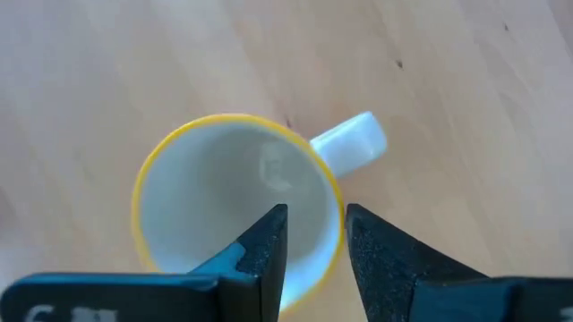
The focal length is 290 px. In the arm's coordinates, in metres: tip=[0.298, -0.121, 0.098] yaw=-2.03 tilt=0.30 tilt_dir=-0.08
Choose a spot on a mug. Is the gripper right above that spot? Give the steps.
Mug: pixel (231, 165)
Going straight down, the gripper lands at: (319, 183)
Offset right in the image ~ -0.055 m
Offset up in the image ~ 0.013 m
Image right, in the arm's axes = (cos(yaw), sin(yaw)) = (cos(-2.03), sin(-2.03)) = (-0.443, -0.896)
Image up, in the arm's axes = (-sin(yaw), cos(yaw)) = (0.896, -0.443)
Move = offset right * image right + offset up * image up = -0.055 * (-0.443, -0.896) + 0.013 * (0.896, -0.443) = (0.036, 0.044) m
Target = tip + move = (0.298, -0.121) + (0.036, 0.044) = (0.334, -0.077) m
Distance to move = sqrt(0.036**2 + 0.044**2) = 0.057 m
Lined up (within 0.02 m)? 0.057 >= 0.02, so no
